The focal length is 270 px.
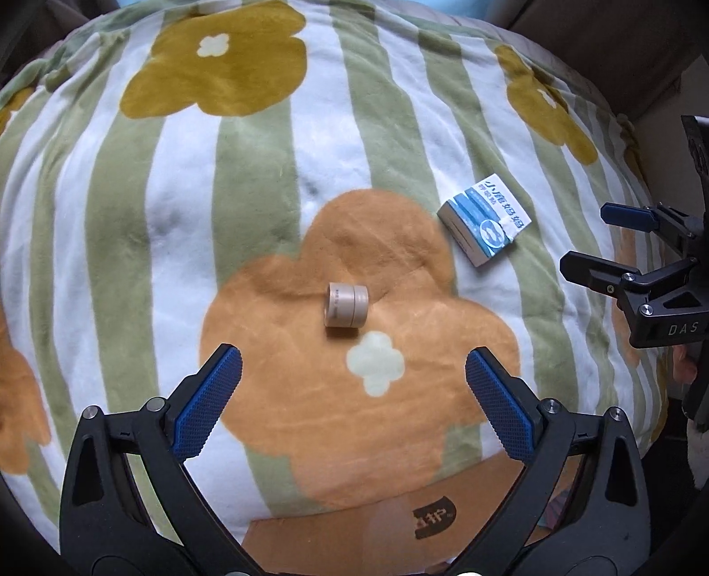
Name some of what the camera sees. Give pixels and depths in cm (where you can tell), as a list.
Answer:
- brown cardboard box (355, 536)
- fleece blanket (266, 186): 22.0 cm

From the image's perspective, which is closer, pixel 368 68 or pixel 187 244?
pixel 187 244

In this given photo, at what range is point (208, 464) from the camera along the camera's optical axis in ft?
0.534

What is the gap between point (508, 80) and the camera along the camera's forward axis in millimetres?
334

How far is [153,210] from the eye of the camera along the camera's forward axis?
0.192 m

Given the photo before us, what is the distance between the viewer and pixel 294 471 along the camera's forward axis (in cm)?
17.8

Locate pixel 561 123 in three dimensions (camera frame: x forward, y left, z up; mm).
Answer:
(345, -392, 284)

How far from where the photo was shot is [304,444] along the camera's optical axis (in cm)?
18.6

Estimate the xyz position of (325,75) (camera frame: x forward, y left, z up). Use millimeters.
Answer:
(256, 36, 233)

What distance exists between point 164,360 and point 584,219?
0.559 metres

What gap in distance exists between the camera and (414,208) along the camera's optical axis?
0.811 feet

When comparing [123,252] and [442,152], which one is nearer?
[123,252]

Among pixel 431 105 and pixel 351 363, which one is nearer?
pixel 351 363

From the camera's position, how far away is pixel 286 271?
0.215 meters

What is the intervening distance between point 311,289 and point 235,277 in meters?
0.064

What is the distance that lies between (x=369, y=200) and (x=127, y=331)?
254mm

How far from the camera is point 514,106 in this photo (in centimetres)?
32.2

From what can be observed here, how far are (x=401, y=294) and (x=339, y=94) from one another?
0.227 m
